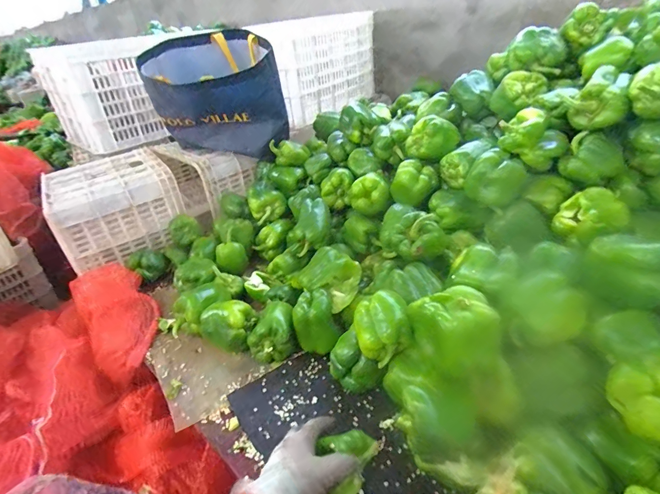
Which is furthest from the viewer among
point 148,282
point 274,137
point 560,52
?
point 274,137

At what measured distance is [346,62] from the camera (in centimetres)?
130.4

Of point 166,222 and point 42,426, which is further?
point 166,222

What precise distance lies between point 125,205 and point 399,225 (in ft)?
2.311

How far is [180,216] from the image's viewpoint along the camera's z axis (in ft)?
3.274

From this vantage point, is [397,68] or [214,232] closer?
[214,232]

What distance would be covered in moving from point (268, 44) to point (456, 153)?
22.47 inches

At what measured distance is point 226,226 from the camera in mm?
974

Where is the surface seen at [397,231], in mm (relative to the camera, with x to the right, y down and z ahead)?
(118, -26, 671)

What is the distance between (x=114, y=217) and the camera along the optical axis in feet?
3.160

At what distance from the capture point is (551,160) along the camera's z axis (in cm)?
67.0

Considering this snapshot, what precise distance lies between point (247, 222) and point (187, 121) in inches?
12.63

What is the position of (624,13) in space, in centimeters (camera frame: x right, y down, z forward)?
(59.2, -47.0, 77.2)

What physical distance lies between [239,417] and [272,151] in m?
0.711

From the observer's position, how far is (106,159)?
1161mm

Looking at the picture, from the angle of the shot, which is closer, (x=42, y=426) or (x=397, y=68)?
(x=42, y=426)

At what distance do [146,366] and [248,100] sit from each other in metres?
0.675

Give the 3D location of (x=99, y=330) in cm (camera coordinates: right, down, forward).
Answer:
(-49.4, 18.0, 82.3)

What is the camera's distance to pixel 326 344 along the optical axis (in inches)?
26.62

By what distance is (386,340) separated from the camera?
20.56 inches

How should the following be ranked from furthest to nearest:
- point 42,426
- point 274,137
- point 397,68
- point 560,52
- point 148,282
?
point 397,68
point 274,137
point 148,282
point 560,52
point 42,426

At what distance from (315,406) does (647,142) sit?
0.669m

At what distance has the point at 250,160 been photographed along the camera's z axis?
42.28 inches
